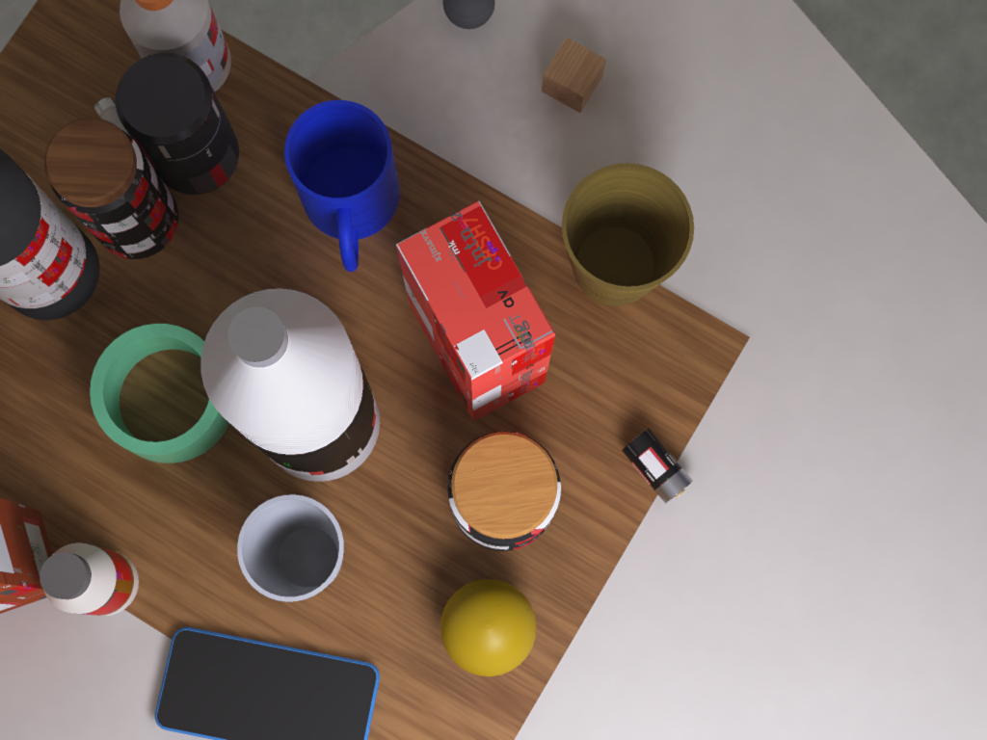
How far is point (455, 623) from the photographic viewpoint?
1.01 meters

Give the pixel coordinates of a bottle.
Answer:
(89,580)

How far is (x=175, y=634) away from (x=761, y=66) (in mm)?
610

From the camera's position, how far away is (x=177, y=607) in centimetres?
107.4

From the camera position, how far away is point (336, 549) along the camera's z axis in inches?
42.43

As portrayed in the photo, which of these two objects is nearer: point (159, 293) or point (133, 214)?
point (133, 214)

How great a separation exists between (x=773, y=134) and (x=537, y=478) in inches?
13.65

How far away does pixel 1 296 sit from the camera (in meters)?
1.04

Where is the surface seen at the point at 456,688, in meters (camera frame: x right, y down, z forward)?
(-0.026, 0.226, 1.064)

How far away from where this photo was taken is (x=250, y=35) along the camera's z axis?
2.02m

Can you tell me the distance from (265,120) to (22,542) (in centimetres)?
36.3

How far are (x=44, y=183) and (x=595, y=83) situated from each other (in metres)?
0.42

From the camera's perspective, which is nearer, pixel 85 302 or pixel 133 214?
pixel 133 214

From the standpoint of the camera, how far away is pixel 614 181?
3.434 ft

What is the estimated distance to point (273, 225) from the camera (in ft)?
3.69

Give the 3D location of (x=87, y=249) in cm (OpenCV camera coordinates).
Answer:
(-29.5, -8.8, 108.7)

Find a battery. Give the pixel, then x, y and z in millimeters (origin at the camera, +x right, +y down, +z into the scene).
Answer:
(657, 465), at (117, 68, 1068)

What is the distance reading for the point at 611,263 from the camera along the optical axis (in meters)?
1.12

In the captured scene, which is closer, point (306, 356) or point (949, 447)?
point (306, 356)
